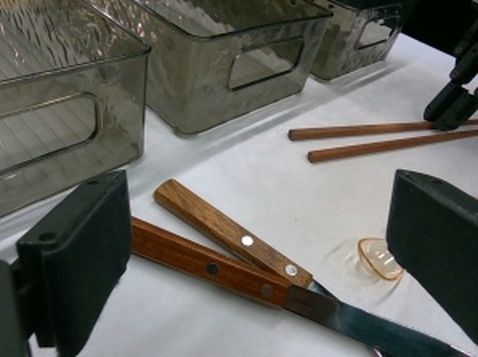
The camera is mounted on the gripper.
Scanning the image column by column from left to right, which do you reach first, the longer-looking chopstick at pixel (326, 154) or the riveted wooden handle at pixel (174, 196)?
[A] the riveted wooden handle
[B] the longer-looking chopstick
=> [A] the riveted wooden handle
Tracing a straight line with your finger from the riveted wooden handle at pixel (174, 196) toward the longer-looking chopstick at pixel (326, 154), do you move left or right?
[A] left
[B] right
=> [B] right
